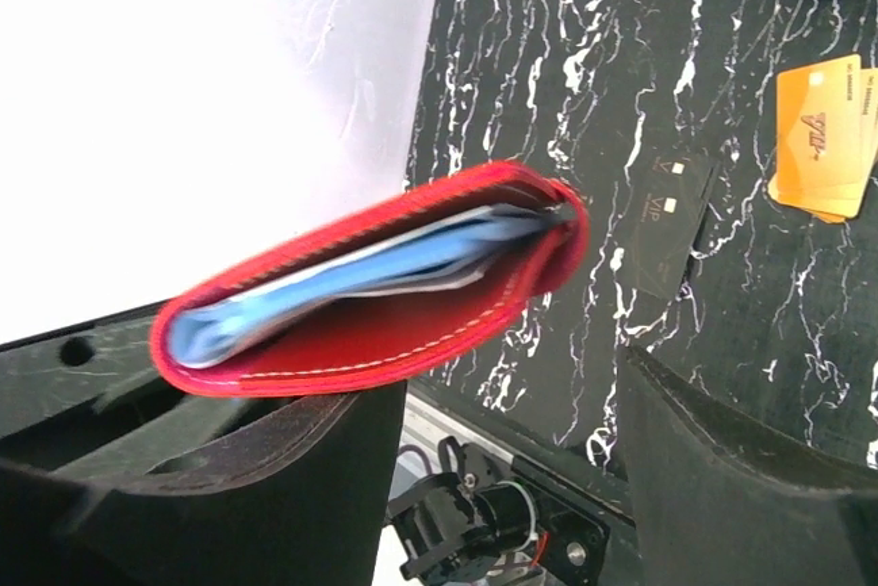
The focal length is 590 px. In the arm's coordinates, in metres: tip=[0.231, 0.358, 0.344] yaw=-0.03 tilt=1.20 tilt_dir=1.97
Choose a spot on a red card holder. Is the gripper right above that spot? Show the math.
Red card holder: pixel (365, 341)
Spot straight below the gripper: (509, 354)
Gap right in the picture: about 0.010 m, after correcting for the viewing angle (in raw pixels, the point is left of the landing spot)
Gap up in the picture: about 0.002 m
Picture right, in the arm's axes = (cos(yaw), sin(yaw)) = (cos(-0.03), sin(-0.03)) = (1.000, -0.030)
Picture up, in the arm's axes = (-sin(yaw), cos(yaw)) = (0.030, 1.000)
Move = gap right * picture right + gap up * picture up = 0.010 * (1.000, -0.030) + 0.002 * (0.030, 1.000) = (0.010, 0.002) m
Target = tip + move = (0.231, 0.358) + (0.010, 0.002) = (0.241, 0.360) m
Length of the move = sqrt(0.010^2 + 0.002^2) = 0.010 m
Lined up (within 0.02 m)? 0.010 < 0.02, so yes
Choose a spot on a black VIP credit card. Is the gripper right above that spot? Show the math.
Black VIP credit card: pixel (664, 213)
Spot straight below the gripper: (509, 354)
Gap right in the picture: about -0.146 m, after correcting for the viewing angle (in raw pixels, the point is right of the landing spot)
Gap up in the picture: about 0.118 m
Picture right, in the arm's axes = (cos(yaw), sin(yaw)) = (cos(-0.03), sin(-0.03)) = (1.000, -0.030)
Picture up, in the arm's axes = (-sin(yaw), cos(yaw)) = (0.030, 1.000)
Move = gap right * picture right + gap up * picture up = -0.146 * (1.000, -0.030) + 0.118 * (0.030, 1.000) = (-0.142, 0.122) m
Target = tip + move = (0.231, 0.358) + (-0.142, 0.122) = (0.089, 0.480) m
Length of the move = sqrt((-0.142)^2 + 0.122^2) = 0.187 m
Lined up (within 0.02 m)? 0.187 >= 0.02, so no
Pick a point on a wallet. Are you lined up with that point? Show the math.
Wallet: pixel (394, 287)
Spot straight below the gripper: (509, 354)
Gap right in the picture: about 0.018 m, after correcting for the viewing angle (in raw pixels, the point is left of the landing spot)
Gap up in the picture: about 0.013 m
Picture right, in the arm's axes = (cos(yaw), sin(yaw)) = (cos(-0.03), sin(-0.03)) = (1.000, -0.030)
Picture up, in the arm's axes = (-sin(yaw), cos(yaw)) = (0.030, 1.000)
Move = gap right * picture right + gap up * picture up = 0.018 * (1.000, -0.030) + 0.013 * (0.030, 1.000) = (0.018, 0.012) m
Target = tip + move = (0.231, 0.358) + (0.018, 0.012) = (0.249, 0.370) m
Length of the move = sqrt(0.018^2 + 0.012^2) = 0.022 m
Lined up (within 0.02 m)? 0.022 >= 0.02, so no
